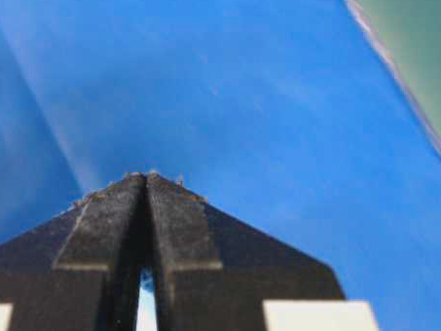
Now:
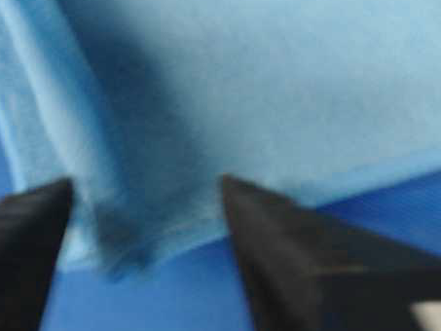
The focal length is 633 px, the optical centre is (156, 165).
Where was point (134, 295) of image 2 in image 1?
out of view
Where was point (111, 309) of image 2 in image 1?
out of view
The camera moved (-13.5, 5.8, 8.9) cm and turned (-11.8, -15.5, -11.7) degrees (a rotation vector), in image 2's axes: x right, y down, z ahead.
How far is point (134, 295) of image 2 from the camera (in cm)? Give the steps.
In image 1: out of view, so can't triangulate
Estimated depth ~ 20.9 cm
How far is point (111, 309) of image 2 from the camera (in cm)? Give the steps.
In image 1: out of view, so can't triangulate
Estimated depth ~ 21.0 cm
